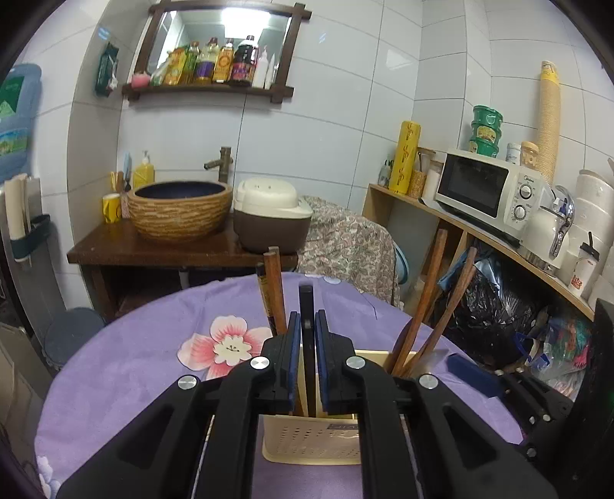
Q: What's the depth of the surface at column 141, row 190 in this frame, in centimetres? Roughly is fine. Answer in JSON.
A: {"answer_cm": 67}
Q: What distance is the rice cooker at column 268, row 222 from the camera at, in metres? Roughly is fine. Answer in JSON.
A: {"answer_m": 0.61}
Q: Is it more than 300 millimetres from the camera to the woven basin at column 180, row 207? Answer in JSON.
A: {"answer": true}
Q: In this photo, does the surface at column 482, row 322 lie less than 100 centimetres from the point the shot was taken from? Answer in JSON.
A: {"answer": true}
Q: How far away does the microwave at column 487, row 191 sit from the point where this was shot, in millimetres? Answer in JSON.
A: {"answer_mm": 633}
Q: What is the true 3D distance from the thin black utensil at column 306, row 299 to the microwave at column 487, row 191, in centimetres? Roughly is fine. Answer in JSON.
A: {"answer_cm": 87}
